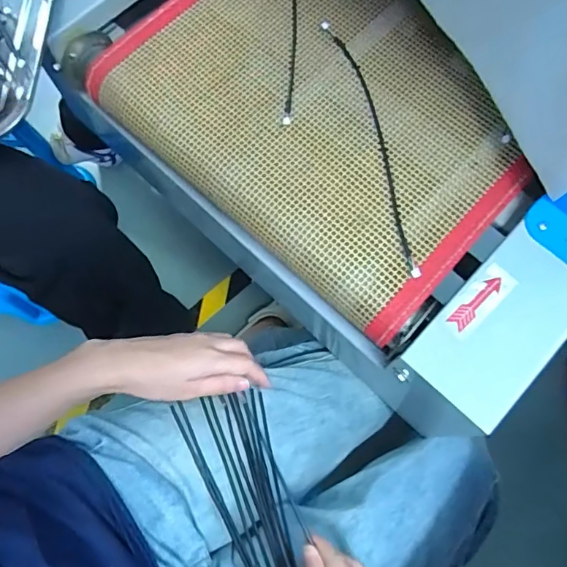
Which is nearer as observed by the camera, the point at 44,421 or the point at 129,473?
the point at 44,421

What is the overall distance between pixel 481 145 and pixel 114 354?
0.377m

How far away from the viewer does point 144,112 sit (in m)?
0.482

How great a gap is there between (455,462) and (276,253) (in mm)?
283

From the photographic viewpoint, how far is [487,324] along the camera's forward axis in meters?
0.393

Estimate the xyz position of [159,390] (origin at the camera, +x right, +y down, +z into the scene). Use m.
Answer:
(-0.100, 0.087, 0.399)

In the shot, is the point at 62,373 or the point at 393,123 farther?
the point at 393,123

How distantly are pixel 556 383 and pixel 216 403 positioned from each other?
31.67 inches

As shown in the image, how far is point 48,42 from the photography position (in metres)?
0.489

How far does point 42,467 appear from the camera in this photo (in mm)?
403

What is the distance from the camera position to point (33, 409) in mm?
366

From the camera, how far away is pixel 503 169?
45.0cm

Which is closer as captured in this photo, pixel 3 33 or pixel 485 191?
pixel 485 191

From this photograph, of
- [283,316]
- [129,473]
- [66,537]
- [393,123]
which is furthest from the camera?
[283,316]

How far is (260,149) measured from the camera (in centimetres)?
46.6

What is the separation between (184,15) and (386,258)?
12.97 inches

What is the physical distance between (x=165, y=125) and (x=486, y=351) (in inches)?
13.95

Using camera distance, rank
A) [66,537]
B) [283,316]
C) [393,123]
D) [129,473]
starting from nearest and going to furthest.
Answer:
[66,537], [129,473], [393,123], [283,316]

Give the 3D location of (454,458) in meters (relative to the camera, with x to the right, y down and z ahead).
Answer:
(0.175, 0.180, 0.507)

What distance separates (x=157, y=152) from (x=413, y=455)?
401 mm

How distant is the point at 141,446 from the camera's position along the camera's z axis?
17.36 inches

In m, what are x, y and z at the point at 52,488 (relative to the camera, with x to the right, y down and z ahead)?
(-0.181, 0.160, 0.386)

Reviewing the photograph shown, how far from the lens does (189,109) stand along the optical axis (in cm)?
47.8
